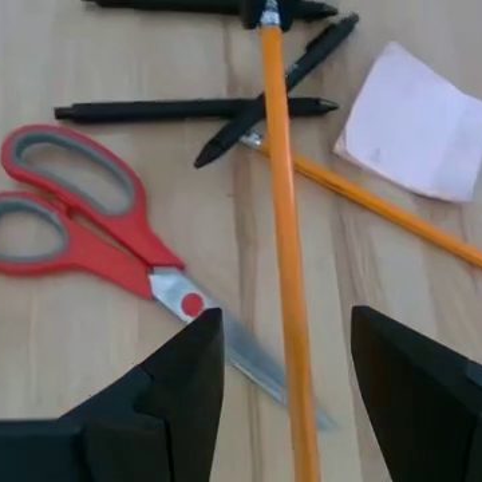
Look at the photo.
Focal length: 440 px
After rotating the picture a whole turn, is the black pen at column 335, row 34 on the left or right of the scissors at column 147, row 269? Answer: right
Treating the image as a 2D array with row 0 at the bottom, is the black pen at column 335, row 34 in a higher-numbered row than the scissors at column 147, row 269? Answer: yes
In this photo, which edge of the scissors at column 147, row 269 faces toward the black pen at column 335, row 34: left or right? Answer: right
